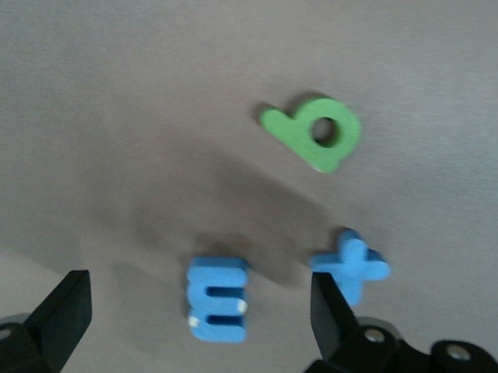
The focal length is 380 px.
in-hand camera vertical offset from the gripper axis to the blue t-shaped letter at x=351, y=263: up 0.019 m
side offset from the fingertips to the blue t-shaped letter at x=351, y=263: right 0.060 m
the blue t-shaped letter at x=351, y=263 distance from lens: 0.149 m
